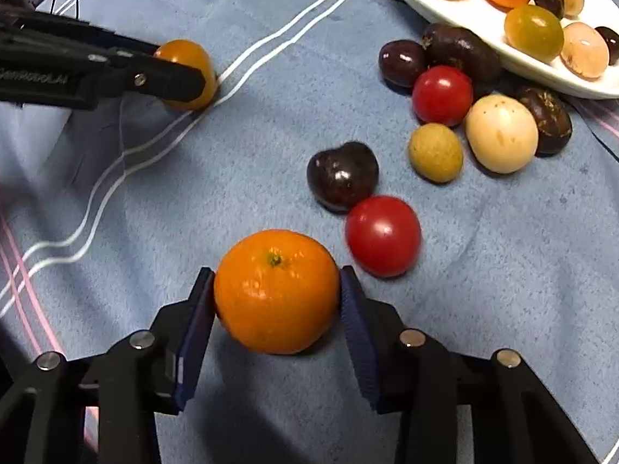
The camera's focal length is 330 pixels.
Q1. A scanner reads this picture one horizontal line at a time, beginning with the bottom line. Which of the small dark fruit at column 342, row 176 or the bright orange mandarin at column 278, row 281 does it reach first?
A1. the bright orange mandarin

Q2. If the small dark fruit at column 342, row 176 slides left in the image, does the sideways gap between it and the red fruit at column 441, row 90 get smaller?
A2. no

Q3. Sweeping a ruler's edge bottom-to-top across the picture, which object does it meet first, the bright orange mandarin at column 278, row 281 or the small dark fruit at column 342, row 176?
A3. the bright orange mandarin

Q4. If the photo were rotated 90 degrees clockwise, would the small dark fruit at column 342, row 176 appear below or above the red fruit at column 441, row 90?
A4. above

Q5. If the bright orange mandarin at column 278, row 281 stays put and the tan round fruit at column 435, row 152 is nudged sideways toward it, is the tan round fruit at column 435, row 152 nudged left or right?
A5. left

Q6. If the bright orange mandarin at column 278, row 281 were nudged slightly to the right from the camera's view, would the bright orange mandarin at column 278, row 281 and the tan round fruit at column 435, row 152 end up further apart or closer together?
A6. closer together

